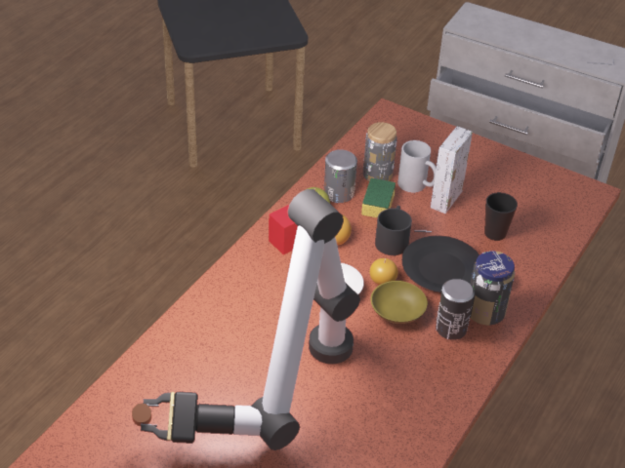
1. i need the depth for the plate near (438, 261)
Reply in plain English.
Looks like 242 cm.
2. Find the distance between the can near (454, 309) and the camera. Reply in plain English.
I'd say 219 cm.
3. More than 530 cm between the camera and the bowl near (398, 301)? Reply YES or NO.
NO.
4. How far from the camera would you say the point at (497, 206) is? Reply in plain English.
That's 249 cm.
